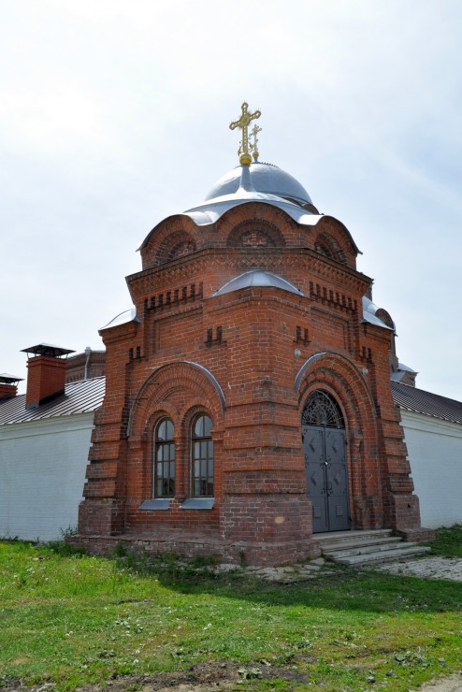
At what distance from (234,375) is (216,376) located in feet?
1.97

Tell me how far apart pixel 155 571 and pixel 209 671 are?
15.9ft

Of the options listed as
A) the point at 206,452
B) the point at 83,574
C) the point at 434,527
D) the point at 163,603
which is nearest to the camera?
the point at 163,603

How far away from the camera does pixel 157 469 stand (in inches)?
471

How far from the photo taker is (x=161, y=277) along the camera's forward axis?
1245cm

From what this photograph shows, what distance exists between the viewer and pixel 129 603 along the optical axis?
24.2ft

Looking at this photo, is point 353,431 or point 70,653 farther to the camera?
point 353,431

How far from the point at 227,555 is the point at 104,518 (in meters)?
3.57

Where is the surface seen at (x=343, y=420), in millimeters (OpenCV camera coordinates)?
(2328, 1534, 12433)

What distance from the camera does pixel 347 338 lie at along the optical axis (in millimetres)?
12784

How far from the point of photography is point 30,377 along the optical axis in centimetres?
1900

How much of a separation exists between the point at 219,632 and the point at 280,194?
1141 centimetres

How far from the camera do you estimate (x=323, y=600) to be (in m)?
7.24

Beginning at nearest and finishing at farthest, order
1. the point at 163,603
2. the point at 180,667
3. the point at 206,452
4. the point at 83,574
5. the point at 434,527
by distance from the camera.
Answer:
the point at 180,667 → the point at 163,603 → the point at 83,574 → the point at 206,452 → the point at 434,527

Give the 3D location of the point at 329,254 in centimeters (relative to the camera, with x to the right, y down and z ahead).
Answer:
(218, -202, 1331)

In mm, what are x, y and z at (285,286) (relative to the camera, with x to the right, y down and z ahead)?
(982, -1067, 10807)

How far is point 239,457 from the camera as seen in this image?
386 inches

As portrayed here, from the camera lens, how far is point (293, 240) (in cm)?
1193

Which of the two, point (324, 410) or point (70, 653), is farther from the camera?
point (324, 410)

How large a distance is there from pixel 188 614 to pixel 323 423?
234 inches

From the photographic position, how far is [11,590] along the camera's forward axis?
849 cm

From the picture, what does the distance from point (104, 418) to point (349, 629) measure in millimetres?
7953

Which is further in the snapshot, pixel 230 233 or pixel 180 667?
pixel 230 233
